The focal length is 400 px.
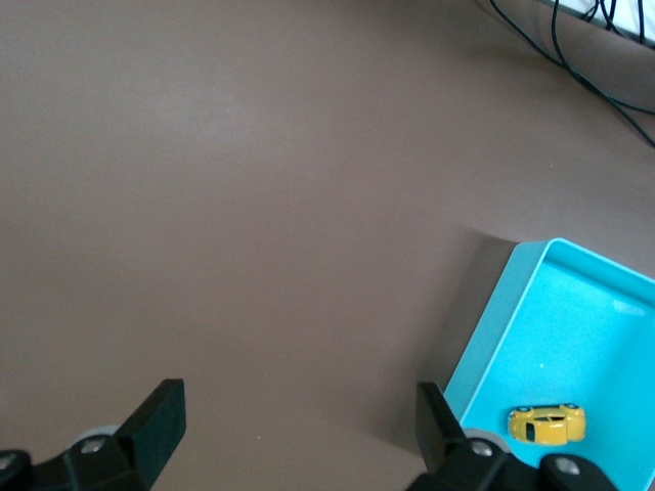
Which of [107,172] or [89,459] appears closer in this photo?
[89,459]

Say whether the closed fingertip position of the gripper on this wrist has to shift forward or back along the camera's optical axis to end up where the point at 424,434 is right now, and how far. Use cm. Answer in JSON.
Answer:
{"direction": "back", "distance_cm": 2.9}

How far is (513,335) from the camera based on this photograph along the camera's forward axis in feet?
1.854

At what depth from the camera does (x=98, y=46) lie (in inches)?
21.76

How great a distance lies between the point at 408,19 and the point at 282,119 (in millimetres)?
221

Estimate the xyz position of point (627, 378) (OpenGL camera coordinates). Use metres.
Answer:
(0.414, -0.184, -0.546)

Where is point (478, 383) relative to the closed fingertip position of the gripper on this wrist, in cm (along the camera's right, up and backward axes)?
(18.2, -9.7, -29.1)

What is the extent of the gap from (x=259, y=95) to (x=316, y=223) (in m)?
0.196

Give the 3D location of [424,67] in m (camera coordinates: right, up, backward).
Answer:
(0.131, 0.250, -0.547)

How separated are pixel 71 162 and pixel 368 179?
16.80 inches

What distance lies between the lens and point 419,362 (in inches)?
22.47

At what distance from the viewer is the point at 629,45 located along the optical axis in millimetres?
539

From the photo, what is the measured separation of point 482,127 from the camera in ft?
1.804

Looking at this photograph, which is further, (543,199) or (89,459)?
(543,199)

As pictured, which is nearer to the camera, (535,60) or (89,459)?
(89,459)

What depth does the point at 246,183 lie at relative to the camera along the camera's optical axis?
56.0 centimetres

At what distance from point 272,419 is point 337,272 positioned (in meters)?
0.238

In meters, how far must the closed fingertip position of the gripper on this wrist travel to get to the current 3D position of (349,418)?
0.458

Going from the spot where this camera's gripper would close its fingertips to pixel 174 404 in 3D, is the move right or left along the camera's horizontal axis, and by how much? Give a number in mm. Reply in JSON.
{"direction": "left", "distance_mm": 45}

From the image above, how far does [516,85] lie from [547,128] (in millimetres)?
74

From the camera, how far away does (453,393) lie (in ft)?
1.692

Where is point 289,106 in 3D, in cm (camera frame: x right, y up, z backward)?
(-5.7, 19.6, -55.3)

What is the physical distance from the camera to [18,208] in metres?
0.568

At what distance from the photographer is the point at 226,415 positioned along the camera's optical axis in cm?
58.1

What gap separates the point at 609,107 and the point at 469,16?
0.233m
